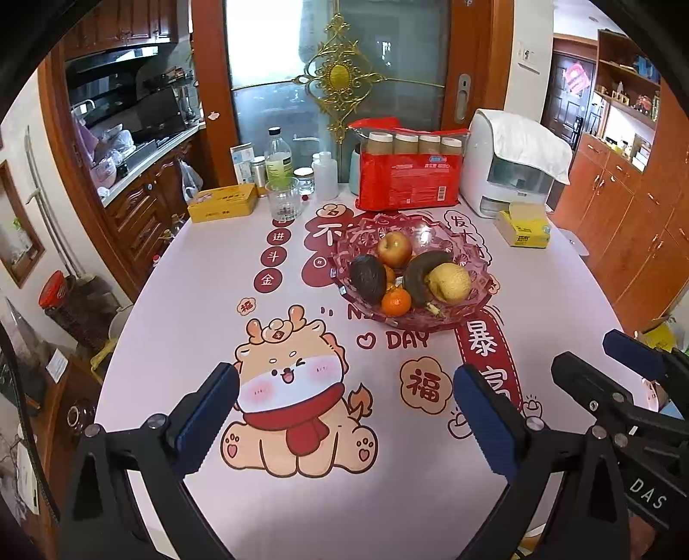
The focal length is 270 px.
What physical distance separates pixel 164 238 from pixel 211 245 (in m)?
1.238

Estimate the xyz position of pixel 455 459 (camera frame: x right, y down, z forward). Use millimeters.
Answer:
(149, 221, 276)

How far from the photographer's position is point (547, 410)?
0.985ft

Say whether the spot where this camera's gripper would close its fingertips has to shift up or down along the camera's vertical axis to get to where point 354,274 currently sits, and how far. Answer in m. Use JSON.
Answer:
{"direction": "up", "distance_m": 0.062}

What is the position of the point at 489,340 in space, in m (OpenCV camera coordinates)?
(0.250, 0.082, 0.396)

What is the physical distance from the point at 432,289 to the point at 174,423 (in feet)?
1.310

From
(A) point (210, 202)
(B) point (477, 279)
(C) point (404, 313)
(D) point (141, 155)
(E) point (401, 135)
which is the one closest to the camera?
(C) point (404, 313)

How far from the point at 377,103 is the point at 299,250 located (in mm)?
479

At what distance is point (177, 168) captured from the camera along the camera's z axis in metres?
1.481

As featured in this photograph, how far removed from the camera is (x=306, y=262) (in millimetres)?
520

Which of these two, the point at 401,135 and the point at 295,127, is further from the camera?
the point at 295,127

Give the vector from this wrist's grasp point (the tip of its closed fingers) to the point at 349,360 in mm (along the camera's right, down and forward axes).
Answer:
(11, 65, 251)

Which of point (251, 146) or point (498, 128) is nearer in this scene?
point (498, 128)

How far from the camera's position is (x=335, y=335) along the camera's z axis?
41.0cm

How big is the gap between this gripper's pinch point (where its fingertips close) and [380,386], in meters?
0.249

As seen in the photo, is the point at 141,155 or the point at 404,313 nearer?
the point at 404,313

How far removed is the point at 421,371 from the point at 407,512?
206 mm

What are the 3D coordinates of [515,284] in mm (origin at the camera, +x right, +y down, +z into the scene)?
(370, -17, 482)

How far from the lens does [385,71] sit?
0.522 metres

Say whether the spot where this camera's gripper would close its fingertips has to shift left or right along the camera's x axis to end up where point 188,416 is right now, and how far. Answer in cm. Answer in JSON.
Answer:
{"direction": "left", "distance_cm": 5.1}

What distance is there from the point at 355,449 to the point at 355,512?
0.287 ft

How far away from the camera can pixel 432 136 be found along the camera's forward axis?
538mm

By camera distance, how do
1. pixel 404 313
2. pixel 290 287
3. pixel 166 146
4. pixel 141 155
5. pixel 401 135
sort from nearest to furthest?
pixel 404 313
pixel 290 287
pixel 401 135
pixel 141 155
pixel 166 146

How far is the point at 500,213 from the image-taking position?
592 mm

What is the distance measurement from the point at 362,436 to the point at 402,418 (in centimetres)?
5.9

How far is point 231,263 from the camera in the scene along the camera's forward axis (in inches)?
20.56

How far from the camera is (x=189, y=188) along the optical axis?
150.5cm
